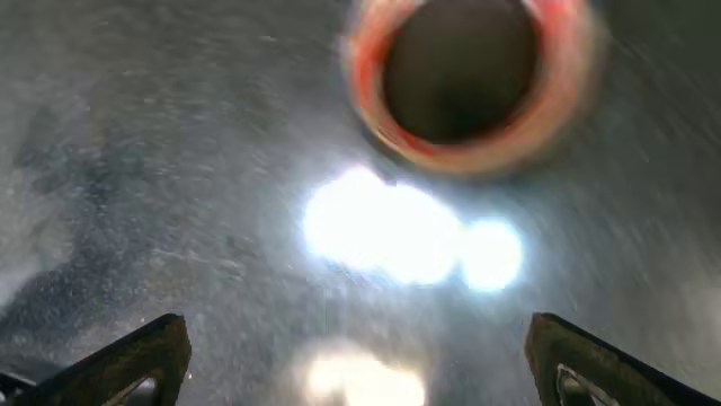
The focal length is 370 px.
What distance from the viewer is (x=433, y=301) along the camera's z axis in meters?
0.21

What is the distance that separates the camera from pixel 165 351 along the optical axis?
8.5 cm

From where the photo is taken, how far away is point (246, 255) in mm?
241

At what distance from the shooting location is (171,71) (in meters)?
0.23

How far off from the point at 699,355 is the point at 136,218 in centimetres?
33.9

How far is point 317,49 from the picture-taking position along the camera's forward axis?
0.668 ft

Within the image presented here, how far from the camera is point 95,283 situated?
28.4 centimetres

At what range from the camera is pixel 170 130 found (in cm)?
23.8

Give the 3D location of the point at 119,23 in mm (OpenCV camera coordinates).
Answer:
(-151, -116, 232)

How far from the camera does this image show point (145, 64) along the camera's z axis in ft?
0.77

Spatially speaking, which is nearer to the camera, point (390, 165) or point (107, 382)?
point (107, 382)

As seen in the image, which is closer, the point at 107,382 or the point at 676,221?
the point at 107,382

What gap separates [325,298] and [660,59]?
21.0 centimetres

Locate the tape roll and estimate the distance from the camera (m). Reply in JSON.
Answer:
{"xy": [468, 78], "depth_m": 0.187}

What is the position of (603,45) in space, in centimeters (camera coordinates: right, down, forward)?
(11.4, -7.5, 17.0)

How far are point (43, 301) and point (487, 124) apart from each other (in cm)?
36.8

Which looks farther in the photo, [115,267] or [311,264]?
[115,267]

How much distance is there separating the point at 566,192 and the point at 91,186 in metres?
0.31
